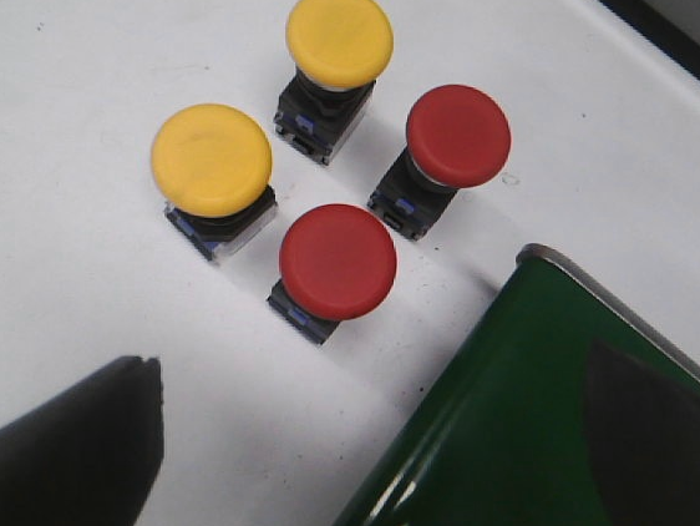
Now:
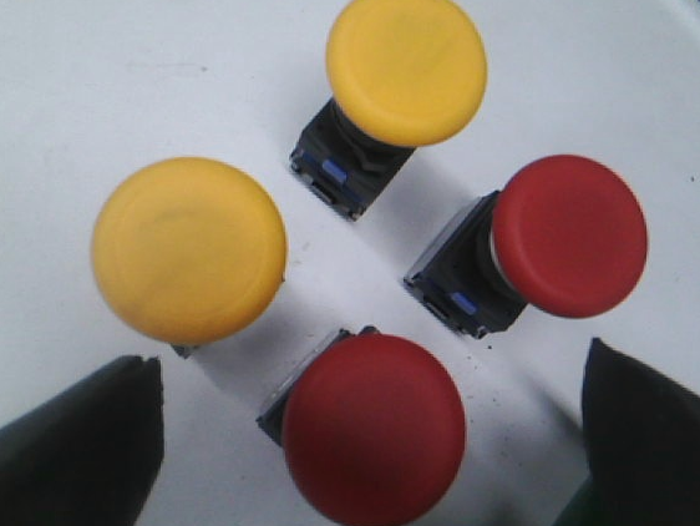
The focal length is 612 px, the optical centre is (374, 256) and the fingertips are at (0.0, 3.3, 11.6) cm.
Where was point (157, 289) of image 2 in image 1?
[192, 181]
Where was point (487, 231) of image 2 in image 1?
[409, 145]
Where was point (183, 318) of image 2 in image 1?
[210, 197]
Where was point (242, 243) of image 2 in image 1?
[243, 152]
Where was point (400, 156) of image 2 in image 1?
[347, 103]
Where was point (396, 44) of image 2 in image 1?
[330, 24]
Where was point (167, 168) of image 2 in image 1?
[191, 111]
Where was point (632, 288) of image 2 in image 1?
[502, 164]
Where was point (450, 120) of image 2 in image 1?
[371, 66]
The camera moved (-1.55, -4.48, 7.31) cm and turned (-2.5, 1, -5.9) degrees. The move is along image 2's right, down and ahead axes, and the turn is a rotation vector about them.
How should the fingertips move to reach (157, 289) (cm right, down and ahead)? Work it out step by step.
Match in image 1: (192, 181)
Lens distortion: small
Corrected for the turn = (192, 181) rotated by (2.5, -1, 5.9) degrees = (189, 134)
Shift in y = 134 − 289 = -155 px
Pixels from centre = 134 − 256 = -122 px
Depth = (focal length × move down − pixels from centre × move ahead) ÷ shift = (612 × (-4.48) − (-122) × 7.31) ÷ (-155) = (-2741.76 − (-891.82)) ÷ (-155) = -1849.94 ÷ (-155) = 11.9 cm
Right of the camera = (x − centre x) × depth ÷ focal length = (157 − 374) × 11.9 ÷ 612 = -4.2 cm
Down from the camera = (y − centre y) × depth ÷ focal length = (289 − 256) × 11.9 ÷ 612 = 0.6 cm
Offset = (right, down, depth) − fingertips = (-4.2, 0.6, 11.9) − (0.0, 3.3, 11.6) = (-4.2, -2.7, 0.3) cm
Between the fingers? no
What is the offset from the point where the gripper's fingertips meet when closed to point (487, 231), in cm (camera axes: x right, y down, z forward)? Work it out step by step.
Match in image 1: (409, 145)
Lens distortion: small
Corrected for the turn = (409, 145) rotated by (2.5, -1, 5.9) degrees = (411, 121)
Shift in y = 121 − 231 = -110 px
Pixels from centre = 121 − 256 = -135 px
Depth = (focal length × move down − pixels from centre × move ahead) ÷ shift = (612 × (-4.48) − (-135) × 7.31) ÷ (-110) = (-2741.76 − (-986.85)) ÷ (-110) = -1754.91 ÷ (-110) = 16.0 cm
Right of the camera = (x − centre x) × depth ÷ focal length = (487 − 374) × 16.0 ÷ 612 = 3.0 cm
Down from the camera = (y − centre y) × depth ÷ focal length = (231 − 256) × 16.0 ÷ 612 = -0.7 cm
Offset = (right, down, depth) − fingertips = (3.0, -0.7, 16.0) − (0.0, 3.3, 11.6) = (3.0, -4.0, 4.4) cm
Between the fingers? no
